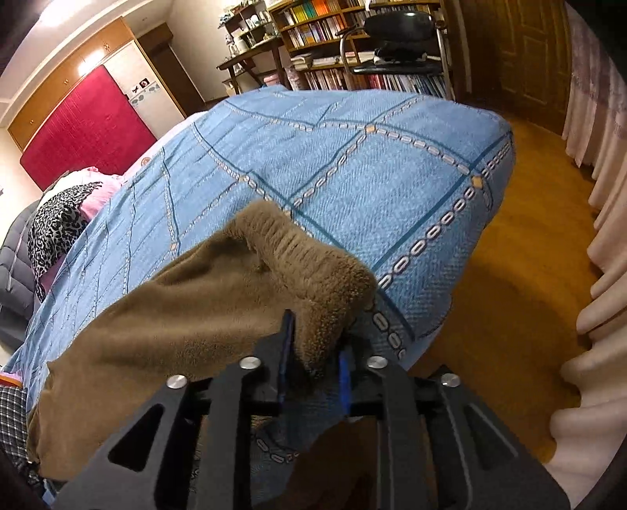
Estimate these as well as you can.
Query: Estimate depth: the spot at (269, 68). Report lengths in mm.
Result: About 2438 mm
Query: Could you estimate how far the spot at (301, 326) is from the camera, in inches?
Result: About 4.3 in
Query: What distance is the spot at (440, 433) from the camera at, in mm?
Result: About 49 mm
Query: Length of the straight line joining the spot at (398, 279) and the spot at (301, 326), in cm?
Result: About 7.1 cm
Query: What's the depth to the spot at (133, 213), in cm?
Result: About 48.1 cm
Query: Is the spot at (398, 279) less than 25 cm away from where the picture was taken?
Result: Yep
